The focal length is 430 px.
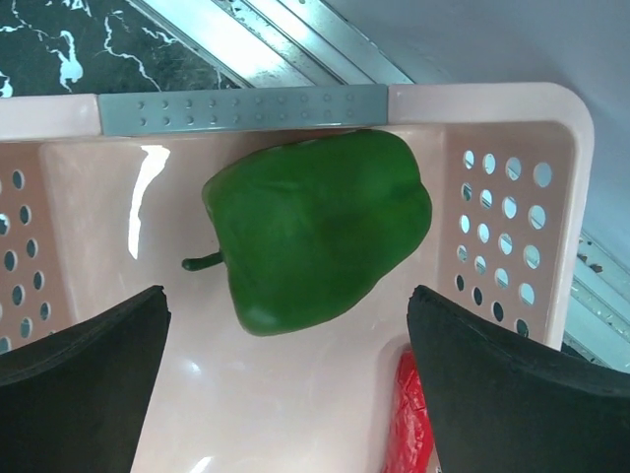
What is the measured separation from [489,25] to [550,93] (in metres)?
0.089

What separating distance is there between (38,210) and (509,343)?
19.2 centimetres

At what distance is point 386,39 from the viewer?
7.81 inches

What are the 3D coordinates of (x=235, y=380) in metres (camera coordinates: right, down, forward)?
(-0.044, 0.080, 0.233)

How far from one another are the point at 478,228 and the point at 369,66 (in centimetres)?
8.9

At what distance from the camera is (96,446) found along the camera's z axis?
0.092 metres

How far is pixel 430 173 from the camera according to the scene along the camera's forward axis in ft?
0.706

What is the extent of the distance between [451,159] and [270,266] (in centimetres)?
11.0

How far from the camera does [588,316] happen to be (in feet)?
0.870

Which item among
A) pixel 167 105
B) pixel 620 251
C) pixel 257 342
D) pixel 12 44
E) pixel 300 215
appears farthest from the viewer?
pixel 620 251

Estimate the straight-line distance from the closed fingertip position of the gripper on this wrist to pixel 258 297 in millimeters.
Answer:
11

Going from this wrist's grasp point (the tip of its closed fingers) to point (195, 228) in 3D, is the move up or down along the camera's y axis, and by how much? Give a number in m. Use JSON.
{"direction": "up", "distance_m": 0.025}

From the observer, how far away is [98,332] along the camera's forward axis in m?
0.096

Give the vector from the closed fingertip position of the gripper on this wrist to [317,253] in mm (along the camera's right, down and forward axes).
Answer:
(11, -14, 3)

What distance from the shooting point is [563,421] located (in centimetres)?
6.6

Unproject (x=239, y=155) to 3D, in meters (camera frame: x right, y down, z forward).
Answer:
(-0.036, -0.038, 0.199)

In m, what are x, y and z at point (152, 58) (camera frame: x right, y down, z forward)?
(-0.072, -0.078, 0.184)

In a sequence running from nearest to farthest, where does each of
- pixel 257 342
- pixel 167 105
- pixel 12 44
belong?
pixel 167 105, pixel 12 44, pixel 257 342

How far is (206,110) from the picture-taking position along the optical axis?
0.118 metres

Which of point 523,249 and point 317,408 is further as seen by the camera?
point 317,408

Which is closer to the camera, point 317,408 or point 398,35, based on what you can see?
point 398,35

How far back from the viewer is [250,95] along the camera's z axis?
4.70 inches

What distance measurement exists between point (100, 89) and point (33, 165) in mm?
44

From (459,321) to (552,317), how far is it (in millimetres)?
67

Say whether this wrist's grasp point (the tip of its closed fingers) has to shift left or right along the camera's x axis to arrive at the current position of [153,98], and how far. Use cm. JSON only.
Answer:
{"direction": "left", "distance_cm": 3.4}

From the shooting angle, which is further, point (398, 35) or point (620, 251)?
point (620, 251)

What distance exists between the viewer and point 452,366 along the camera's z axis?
0.110 meters
